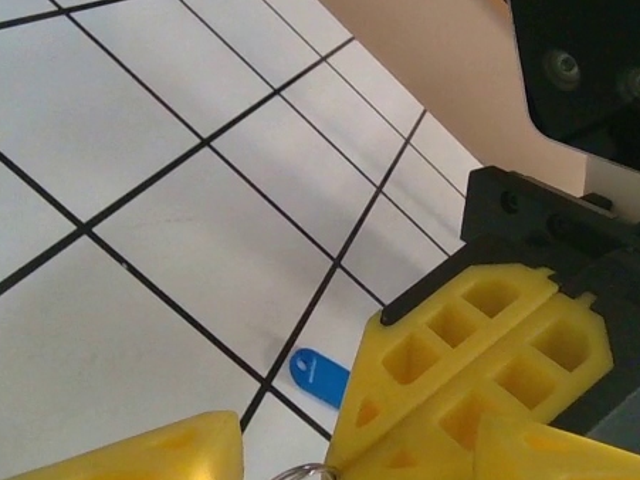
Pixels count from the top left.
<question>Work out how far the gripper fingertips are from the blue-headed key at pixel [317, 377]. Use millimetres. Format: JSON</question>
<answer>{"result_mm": 171}</answer>
